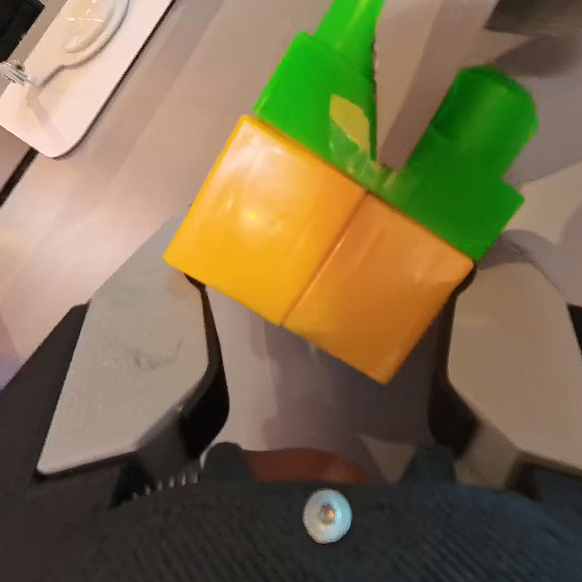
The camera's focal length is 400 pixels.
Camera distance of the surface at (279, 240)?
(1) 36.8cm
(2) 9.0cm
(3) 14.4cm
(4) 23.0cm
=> (2)
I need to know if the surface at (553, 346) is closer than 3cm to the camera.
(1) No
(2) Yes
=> (1)
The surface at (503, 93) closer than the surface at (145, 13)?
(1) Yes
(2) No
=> (1)
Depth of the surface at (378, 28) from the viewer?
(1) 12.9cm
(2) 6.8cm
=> (2)
